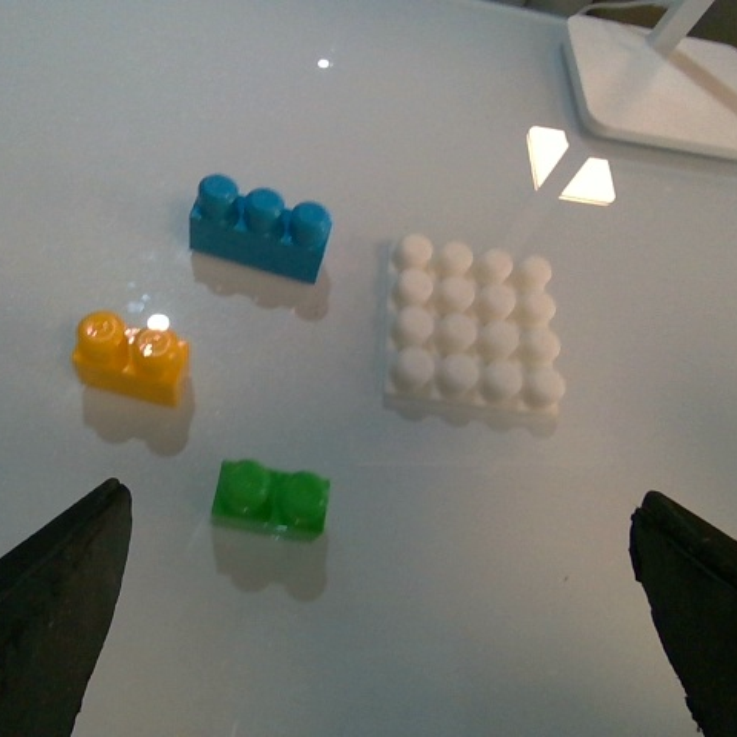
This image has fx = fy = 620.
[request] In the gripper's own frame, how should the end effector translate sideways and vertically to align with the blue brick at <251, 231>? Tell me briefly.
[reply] Go 55 millimetres to the left and 49 millimetres down.
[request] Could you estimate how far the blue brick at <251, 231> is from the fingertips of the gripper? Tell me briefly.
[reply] Around 329 millimetres, I'd say.
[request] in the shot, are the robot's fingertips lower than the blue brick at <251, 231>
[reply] Yes.
